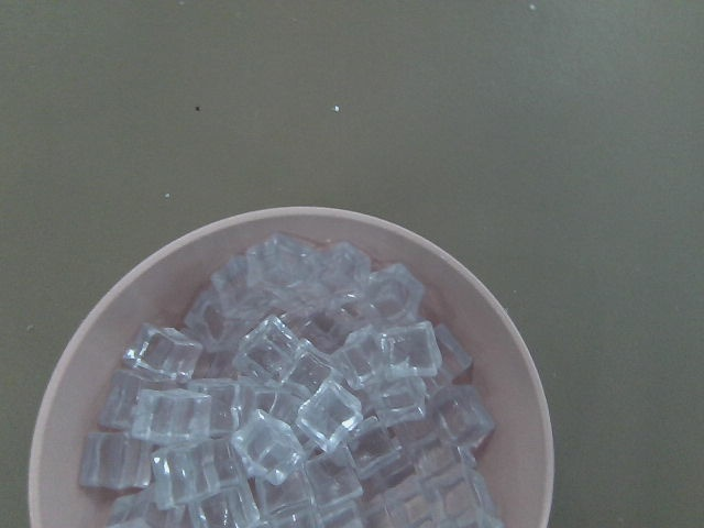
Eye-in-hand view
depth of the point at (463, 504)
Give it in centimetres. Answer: Estimated at 24 cm.
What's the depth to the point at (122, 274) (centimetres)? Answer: It's 28 cm away.
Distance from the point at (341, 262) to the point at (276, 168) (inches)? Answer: Close to 4 in.
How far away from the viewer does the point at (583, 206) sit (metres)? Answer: The point at (583, 206) sits about 0.33 m away.
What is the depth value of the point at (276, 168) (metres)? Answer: Estimated at 0.30 m.
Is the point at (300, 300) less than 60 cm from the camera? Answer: yes
